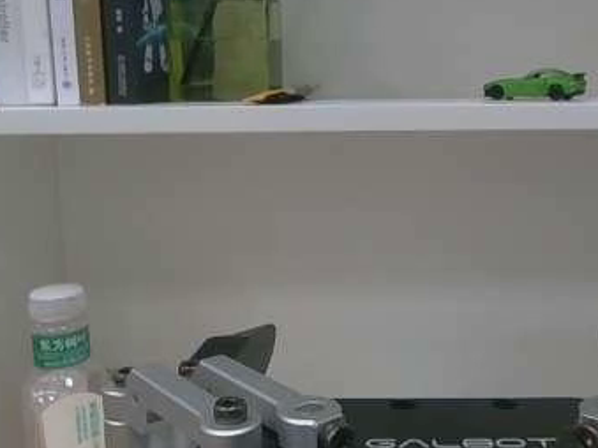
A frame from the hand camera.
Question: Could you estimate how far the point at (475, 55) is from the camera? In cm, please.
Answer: Approximately 68.4cm.

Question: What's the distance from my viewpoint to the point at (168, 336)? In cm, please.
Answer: Maybe 79.1cm.

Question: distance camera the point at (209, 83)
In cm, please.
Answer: 60.3cm, roughly.

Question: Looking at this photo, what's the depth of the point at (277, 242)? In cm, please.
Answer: It's 75.3cm away.

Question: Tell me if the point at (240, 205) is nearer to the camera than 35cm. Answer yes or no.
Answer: no

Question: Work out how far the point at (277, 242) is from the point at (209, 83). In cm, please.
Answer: The distance is about 21.2cm.

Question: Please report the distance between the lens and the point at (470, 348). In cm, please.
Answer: I'd say 74.8cm.

